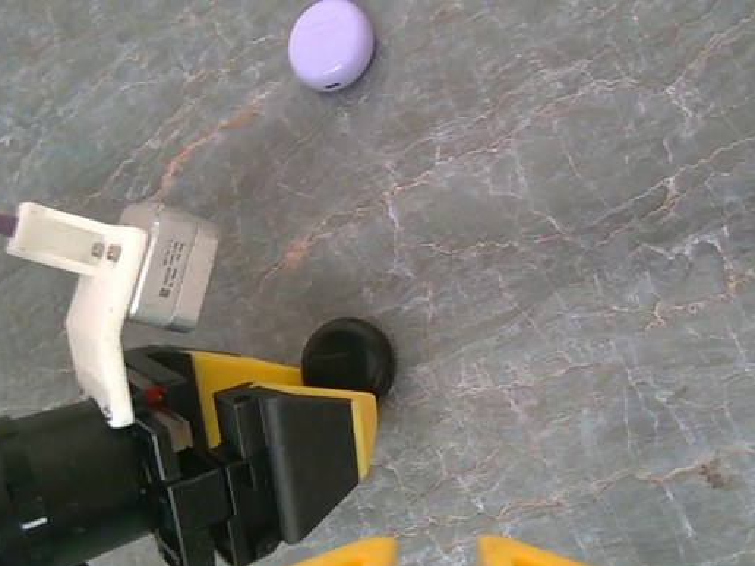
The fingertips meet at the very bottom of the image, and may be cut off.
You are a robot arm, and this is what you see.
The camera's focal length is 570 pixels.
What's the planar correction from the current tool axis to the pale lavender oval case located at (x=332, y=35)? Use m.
Go 0.055 m to the left and 0.089 m up.
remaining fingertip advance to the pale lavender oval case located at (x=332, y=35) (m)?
Around 0.280 m forward.
